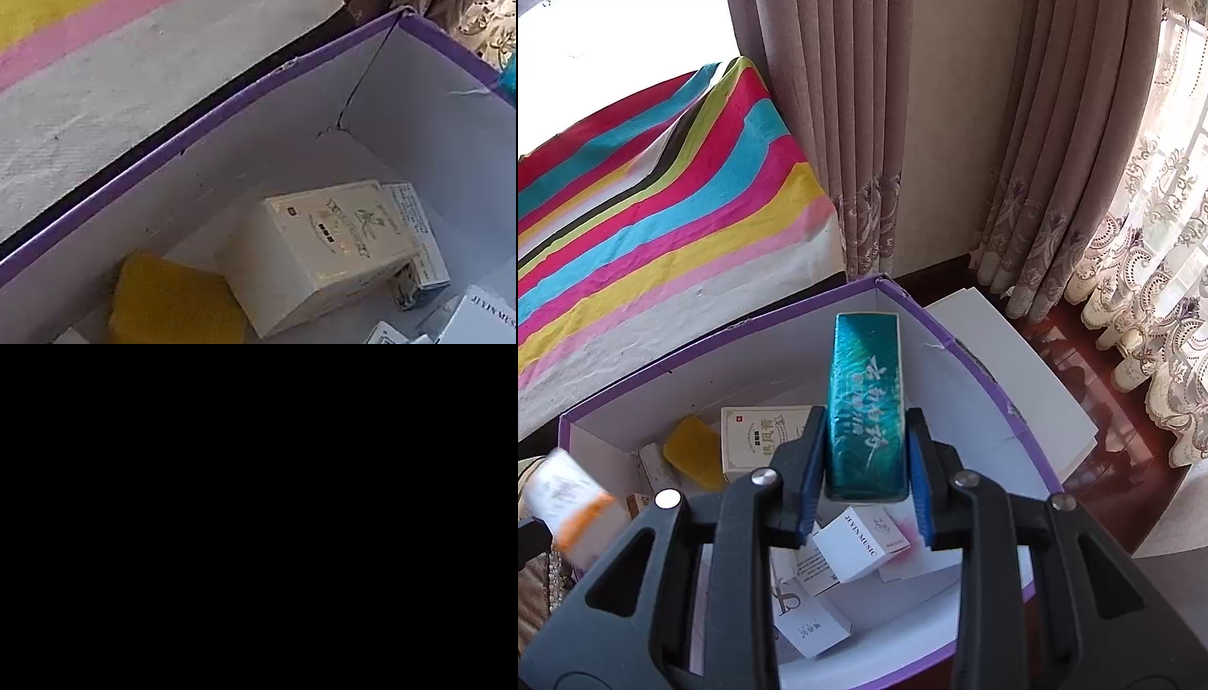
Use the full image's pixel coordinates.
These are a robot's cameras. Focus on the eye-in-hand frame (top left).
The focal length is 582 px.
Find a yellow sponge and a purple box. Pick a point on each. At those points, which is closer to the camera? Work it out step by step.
Yellow sponge: at (179, 315), depth ≈ 28.0 cm
Purple box: at (173, 155), depth ≈ 23.7 cm
Depths: 23.7 < 28.0
Closer to the camera: purple box
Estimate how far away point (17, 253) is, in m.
0.191
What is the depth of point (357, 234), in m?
0.285
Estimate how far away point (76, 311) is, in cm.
28.2
